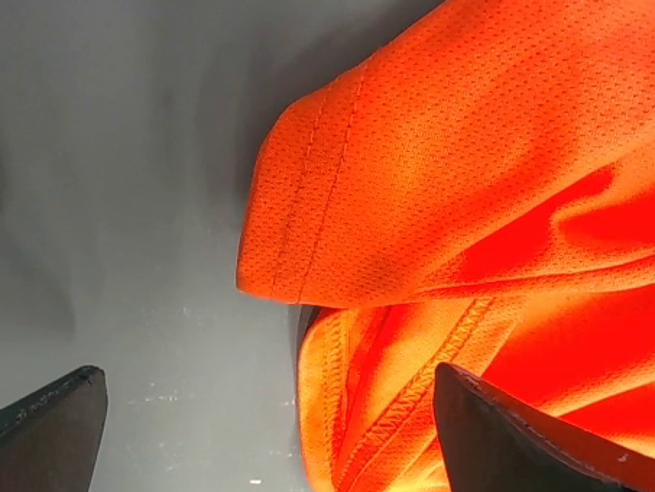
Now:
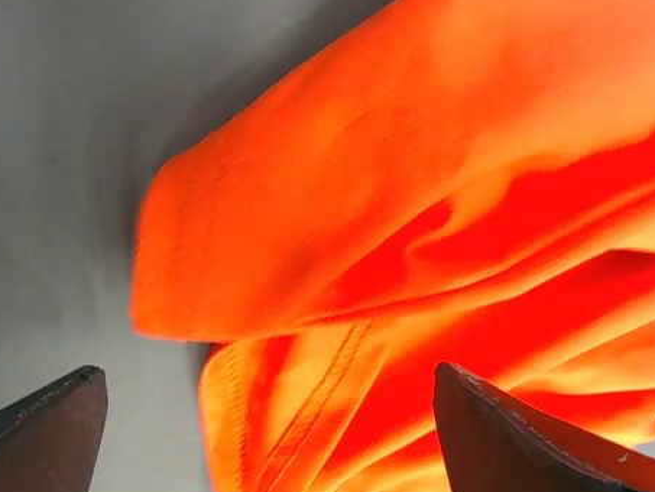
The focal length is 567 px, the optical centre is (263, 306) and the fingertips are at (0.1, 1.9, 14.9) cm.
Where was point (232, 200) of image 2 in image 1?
[359, 152]
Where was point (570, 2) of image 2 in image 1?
out of view
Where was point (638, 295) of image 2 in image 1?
out of view
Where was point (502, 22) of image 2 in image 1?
out of view
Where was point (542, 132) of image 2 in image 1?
out of view
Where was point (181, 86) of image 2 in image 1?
[313, 17]
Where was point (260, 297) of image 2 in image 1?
[376, 265]
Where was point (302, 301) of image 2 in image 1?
[425, 271]
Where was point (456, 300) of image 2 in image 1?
[605, 279]
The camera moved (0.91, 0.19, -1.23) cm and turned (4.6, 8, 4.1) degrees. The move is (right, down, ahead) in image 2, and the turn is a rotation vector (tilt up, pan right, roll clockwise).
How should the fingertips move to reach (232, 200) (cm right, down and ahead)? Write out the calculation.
Same point in image 1: (359, 152)
Lens distortion: small
Without the rotation = (359, 152) rotated by (-4.6, -8, -4.1) degrees = (269, 198)
Shift in x = 269 - 232 = 37 px
Pixels from centre = 269 - 263 = 6 px
Depth = (focal length × move right - pixels from centre × move ahead) / shift = (567 × 0.91 - 6 × (-1.23)) / 37 = (515.97 - (-7.38)) / 37 = 523.35 / 37 = 14.1 cm
Right of the camera = (x - centre x) × depth / focal length = (232 - 263) × 14.1 / 567 = -0.8 cm
Down from the camera = (y - centre y) × depth / focal length = (200 - 306) × 14.1 / 567 = -2.6 cm
Offset = (right, down, depth) - fingertips = (-0.8, -2.6, 14.1) - (0.1, 1.9, 14.9) = (-0.9, -4.5, -0.8) cm
Between the fingers? no
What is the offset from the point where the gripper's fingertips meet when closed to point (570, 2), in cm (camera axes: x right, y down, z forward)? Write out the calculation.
Same point in image 1: out of view, so can't triangulate
Depth by eye ≈ 14.1 cm
Right of the camera ≈ 7.8 cm
Down from the camera ≈ -7.7 cm
Offset = (right, down, depth) - fingertips = (7.8, -7.7, 14.1) - (0.1, 1.9, 14.9) = (7.7, -9.6, -0.8) cm
Between the fingers? no
